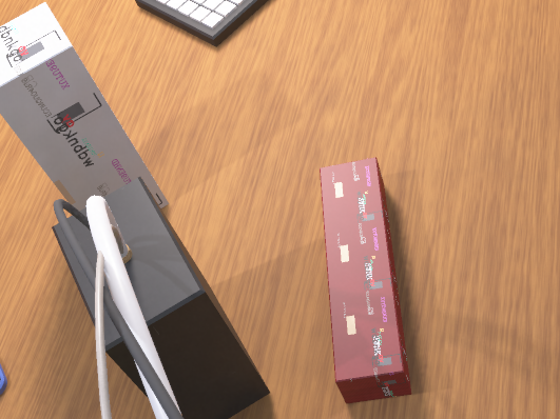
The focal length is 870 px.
distance camera the box @ [362, 284]
=> 619 mm
How far from the camera would you say point [120, 380] is?
=> 670 mm
Is point [114, 50] further back in the scene than point [58, 123]?
=> Yes
Which one's further back, point [121, 168] or point [91, 313]?
=> Point [121, 168]
Point [121, 168] is how far from the box @ [362, 284]?
=> 226 mm
I want to know how far point [58, 336] is from the camera.
=> 710 mm
